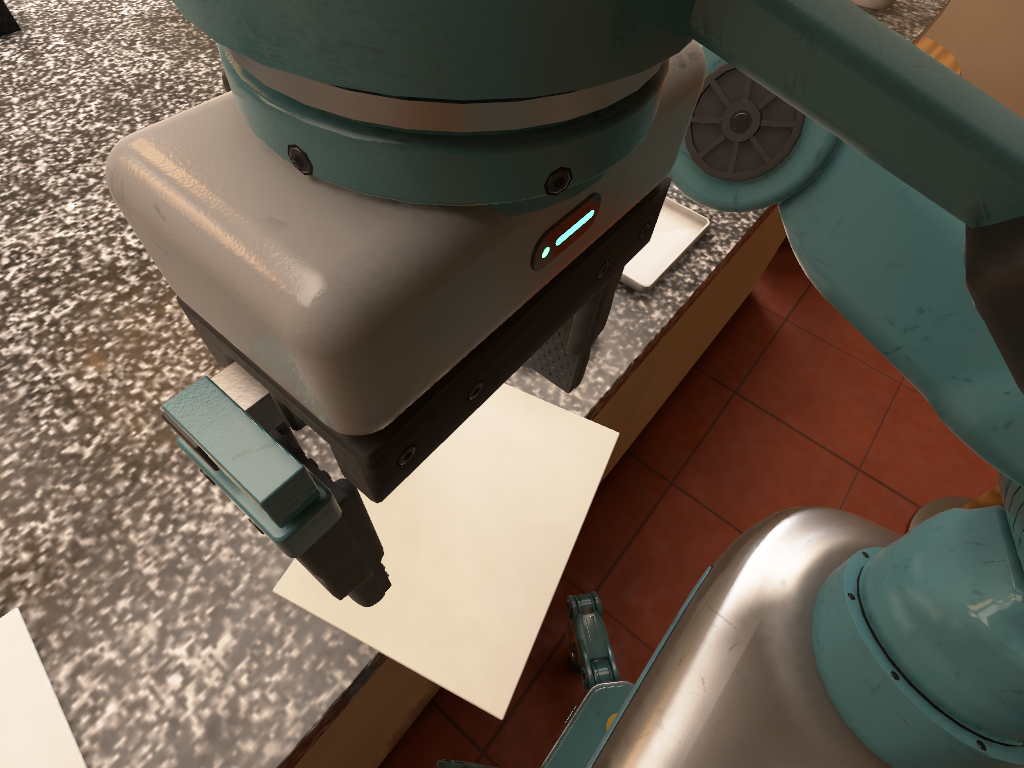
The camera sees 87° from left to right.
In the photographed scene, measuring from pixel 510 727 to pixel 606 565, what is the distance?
422 mm

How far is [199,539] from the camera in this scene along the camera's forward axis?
1.451ft

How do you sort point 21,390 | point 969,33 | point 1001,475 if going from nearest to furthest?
point 1001,475 → point 21,390 → point 969,33

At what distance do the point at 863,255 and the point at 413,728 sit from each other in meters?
1.243

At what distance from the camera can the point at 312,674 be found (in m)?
0.394

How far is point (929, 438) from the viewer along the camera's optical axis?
1.644 m

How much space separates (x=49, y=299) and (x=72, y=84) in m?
0.436

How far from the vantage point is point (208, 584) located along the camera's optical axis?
0.424 m

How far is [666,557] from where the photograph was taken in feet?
4.558

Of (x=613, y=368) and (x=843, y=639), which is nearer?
(x=843, y=639)

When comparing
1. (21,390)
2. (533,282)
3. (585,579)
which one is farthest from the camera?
(585,579)

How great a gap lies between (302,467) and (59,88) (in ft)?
3.352

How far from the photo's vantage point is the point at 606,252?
11.7cm

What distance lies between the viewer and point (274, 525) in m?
0.095

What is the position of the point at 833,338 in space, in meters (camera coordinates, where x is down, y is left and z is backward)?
(-0.155, -1.093, -1.843)

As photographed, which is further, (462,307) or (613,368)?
(613,368)

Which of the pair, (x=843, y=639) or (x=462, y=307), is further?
(x=843, y=639)

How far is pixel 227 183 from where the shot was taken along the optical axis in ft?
0.223

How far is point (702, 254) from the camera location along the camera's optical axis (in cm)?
67.2

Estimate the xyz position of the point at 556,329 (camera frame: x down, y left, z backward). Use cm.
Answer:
(-1.2, -1.0, -12.0)

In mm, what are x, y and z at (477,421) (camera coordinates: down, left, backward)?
(36, 33, -517)

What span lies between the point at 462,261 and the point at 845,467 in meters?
1.805

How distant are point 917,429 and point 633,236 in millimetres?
1963
